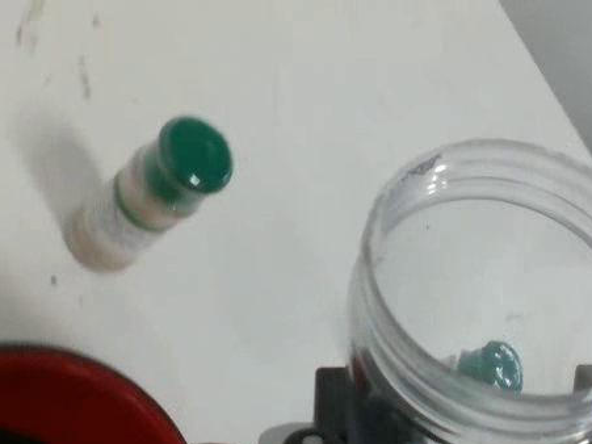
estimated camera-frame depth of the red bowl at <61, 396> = 0.34 meters
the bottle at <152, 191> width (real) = 0.04 meters
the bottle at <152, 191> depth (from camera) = 0.35 meters
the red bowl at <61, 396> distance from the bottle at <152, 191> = 0.10 meters
